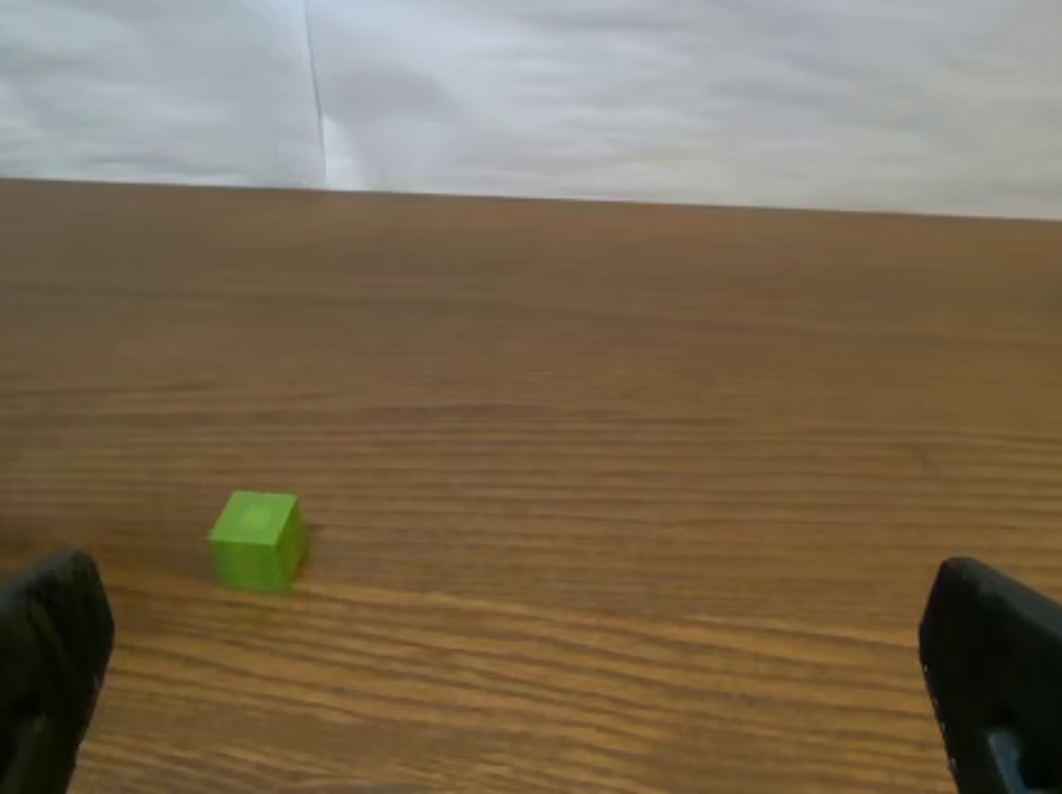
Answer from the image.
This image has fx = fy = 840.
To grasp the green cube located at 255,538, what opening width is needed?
About 1.4 inches.

